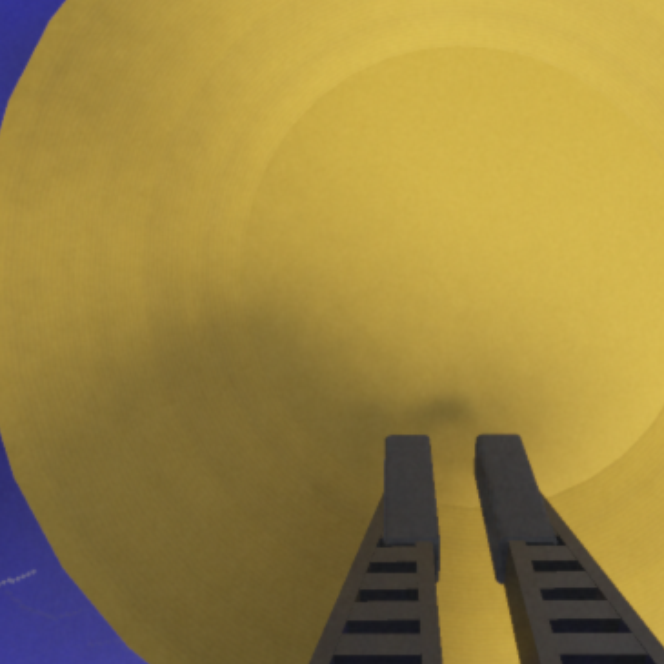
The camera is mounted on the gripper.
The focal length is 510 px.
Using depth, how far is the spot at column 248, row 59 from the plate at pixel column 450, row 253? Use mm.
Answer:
Looks like 59 mm.
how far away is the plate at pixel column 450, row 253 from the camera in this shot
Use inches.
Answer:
Approximately 4.3 in.
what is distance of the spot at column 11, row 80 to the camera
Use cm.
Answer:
About 11.4 cm from the camera.
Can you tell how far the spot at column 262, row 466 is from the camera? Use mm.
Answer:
Roughly 101 mm from the viewpoint.
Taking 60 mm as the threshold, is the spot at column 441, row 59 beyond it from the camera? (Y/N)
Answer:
Y.
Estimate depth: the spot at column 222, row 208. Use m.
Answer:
0.106 m or so.
